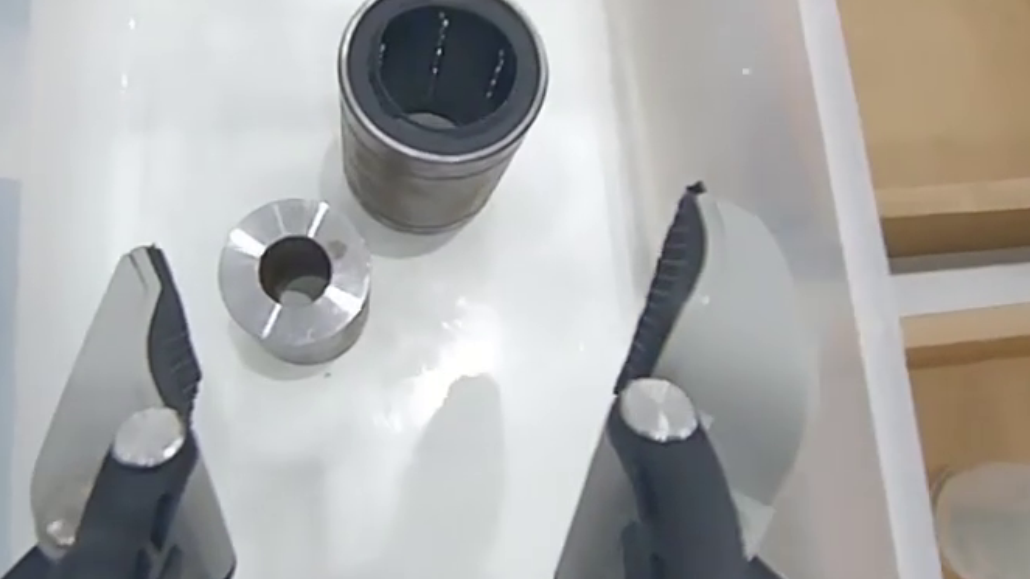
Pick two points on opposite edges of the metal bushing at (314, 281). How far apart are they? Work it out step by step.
Actual size: about 3.7 cm
Edge pixels: (219, 281), (370, 281)
Size in pixels = 370 - 219 = 151 px
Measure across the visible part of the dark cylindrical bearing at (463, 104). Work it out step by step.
Actual size: about 4.8 cm
Edge pixels: (342, 104), (539, 104)
Size in pixels = 539 - 342 = 197 px
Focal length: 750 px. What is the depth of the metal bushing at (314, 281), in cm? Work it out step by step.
Distance = focal length * actual size / size in pixels = 750 * 3.7 / 151 = 18.4 cm
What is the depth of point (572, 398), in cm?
23.4
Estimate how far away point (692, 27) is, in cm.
21.3
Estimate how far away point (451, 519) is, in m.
0.223
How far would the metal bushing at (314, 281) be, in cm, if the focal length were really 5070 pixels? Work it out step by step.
Distance = focal length * actual size / size in pixels = 5070 * 3.7 / 151 = 124.2 cm
